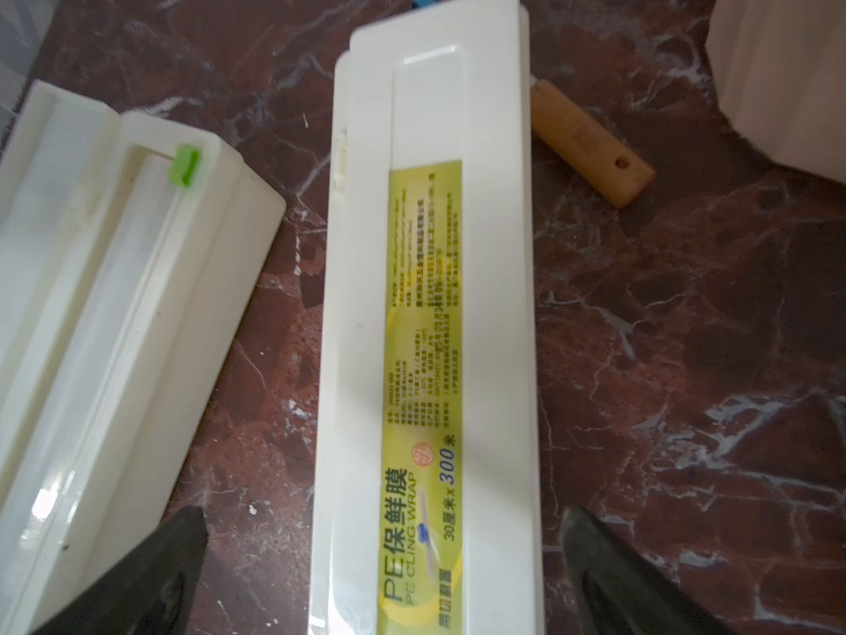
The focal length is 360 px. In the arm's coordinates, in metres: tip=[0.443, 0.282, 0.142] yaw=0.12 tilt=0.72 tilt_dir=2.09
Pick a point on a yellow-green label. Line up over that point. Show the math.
Yellow-green label: at (420, 504)
Spot straight below the gripper: (415, 486)
Gap right in the picture ≈ 0.001 m
Gap up in the picture ≈ -0.005 m
Picture right, in the arm's axes = (cos(yaw), sin(yaw)) = (cos(0.12), sin(0.12)) = (0.993, 0.120)
Picture up, in the arm's axes = (-sin(yaw), cos(yaw)) = (-0.120, 0.993)
Move = gap right × picture right + gap up × picture up = 0.001 × (0.993, 0.120) + (-0.005) × (-0.120, 0.993) = (0.002, -0.005) m
Goal = tip + move = (0.443, 0.282) + (0.002, -0.005) = (0.445, 0.277) m
Length of the move = √(0.002² + (-0.005)²) = 0.005 m
Lined up to begin with (within 0.02 m)? 0.005 < 0.02, so yes
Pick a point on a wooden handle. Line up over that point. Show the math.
Wooden handle: at (570, 131)
Spot straight below the gripper: (415, 486)
Gap right in the picture ≈ 0.074 m
Gap up in the picture ≈ 0.161 m
Picture right, in the arm's axes = (cos(yaw), sin(yaw)) = (cos(0.12), sin(0.12)) = (0.993, 0.120)
Picture up, in the arm's axes = (-sin(yaw), cos(yaw)) = (-0.120, 0.993)
Move = gap right × picture right + gap up × picture up = 0.074 × (0.993, 0.120) + 0.161 × (-0.120, 0.993) = (0.054, 0.169) m
Goal = tip + move = (0.443, 0.282) + (0.054, 0.169) = (0.497, 0.451) m
Length of the move = √(0.054² + 0.169²) = 0.177 m
Lined up to begin with (within 0.02 m)? 0.177 ≥ 0.02, so no
